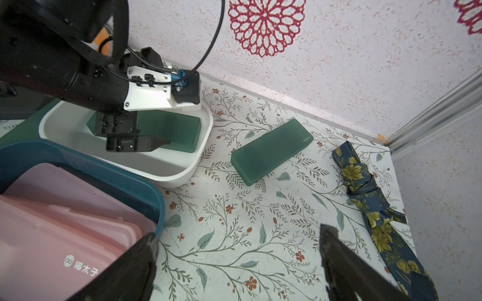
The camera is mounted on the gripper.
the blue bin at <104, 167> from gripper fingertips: 24.0 centimeters
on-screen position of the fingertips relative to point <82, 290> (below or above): Above
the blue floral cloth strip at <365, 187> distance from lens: 32.9 centimeters
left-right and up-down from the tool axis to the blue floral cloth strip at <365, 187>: Right: 24.6 centimeters, then down: 12.5 centimeters
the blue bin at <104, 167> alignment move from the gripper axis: Left: 19.2 centimeters, then down: 4.2 centimeters
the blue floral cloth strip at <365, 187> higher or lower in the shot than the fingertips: Higher
